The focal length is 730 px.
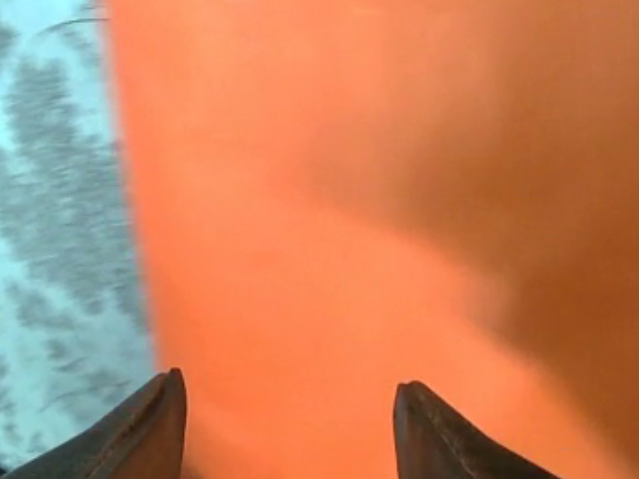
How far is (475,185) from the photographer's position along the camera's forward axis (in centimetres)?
17.7

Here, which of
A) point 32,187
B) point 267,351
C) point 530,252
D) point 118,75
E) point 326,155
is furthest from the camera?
point 32,187

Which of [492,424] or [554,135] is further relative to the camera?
[492,424]

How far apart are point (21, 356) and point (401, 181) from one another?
0.862ft

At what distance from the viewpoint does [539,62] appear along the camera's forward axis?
16.2 centimetres

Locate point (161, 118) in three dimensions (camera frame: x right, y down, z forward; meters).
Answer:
(-0.055, -0.042, 0.257)

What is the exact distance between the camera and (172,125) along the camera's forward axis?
25.3cm

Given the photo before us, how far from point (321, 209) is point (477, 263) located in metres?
0.053

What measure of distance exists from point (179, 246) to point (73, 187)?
79 millimetres

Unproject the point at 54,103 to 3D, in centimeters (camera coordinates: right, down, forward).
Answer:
(-11.1, -5.7, 30.9)

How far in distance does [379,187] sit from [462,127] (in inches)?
1.22

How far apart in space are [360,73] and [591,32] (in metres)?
0.060

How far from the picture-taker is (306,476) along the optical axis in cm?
23.2

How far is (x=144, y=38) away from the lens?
258 mm

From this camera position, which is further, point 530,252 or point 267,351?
point 267,351

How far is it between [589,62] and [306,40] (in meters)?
0.080

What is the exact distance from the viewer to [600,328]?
16.5 centimetres

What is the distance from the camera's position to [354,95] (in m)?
0.197

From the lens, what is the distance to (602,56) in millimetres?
154

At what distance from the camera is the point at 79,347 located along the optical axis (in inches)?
12.99

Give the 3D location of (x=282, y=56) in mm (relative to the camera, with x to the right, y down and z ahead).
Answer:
(-11, -52, 213)

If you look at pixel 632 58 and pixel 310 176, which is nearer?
pixel 632 58

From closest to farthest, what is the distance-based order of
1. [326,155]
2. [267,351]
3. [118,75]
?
[326,155] → [267,351] → [118,75]
